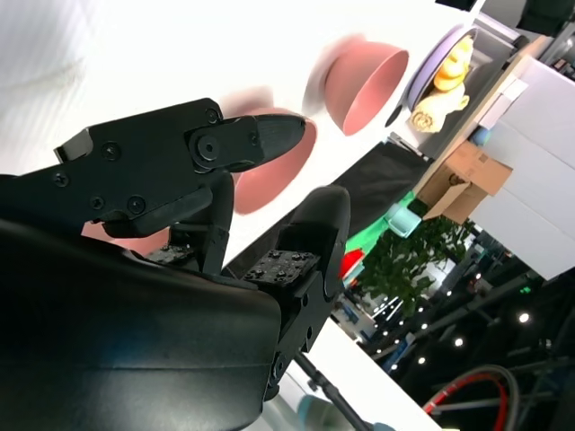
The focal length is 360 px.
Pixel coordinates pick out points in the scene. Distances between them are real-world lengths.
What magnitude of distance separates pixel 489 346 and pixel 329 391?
168.59 inches

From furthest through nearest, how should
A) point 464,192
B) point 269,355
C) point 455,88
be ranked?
1. point 464,192
2. point 455,88
3. point 269,355

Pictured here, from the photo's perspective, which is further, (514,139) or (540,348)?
(540,348)

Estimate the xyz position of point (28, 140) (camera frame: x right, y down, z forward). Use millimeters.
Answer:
(-150, -44, 200)

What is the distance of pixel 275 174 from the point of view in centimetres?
40.5

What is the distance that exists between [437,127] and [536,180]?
1893 mm

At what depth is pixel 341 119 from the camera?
1.352ft

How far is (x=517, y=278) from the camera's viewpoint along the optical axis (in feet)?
13.68

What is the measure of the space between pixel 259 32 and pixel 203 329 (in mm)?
282

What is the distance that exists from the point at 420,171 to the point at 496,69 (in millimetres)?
1203

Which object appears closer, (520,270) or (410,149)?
(410,149)

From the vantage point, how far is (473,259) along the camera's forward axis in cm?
430.6

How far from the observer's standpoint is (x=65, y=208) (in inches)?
2.56

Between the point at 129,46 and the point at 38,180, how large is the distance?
0.19 meters

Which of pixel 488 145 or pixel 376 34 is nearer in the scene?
pixel 376 34

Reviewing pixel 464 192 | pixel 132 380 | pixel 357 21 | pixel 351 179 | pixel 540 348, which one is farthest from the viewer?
pixel 540 348

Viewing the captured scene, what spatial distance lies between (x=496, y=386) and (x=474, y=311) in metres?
0.96

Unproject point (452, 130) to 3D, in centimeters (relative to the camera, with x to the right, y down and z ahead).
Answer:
(80.0, -43.0, 173.4)

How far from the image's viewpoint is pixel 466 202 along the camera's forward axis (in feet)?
6.84

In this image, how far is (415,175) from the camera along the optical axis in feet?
3.60

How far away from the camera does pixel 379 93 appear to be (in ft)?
1.50

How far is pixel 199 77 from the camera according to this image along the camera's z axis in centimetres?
27.3

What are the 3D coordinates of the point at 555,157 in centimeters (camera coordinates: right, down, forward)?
(155.1, -35.3, 204.3)
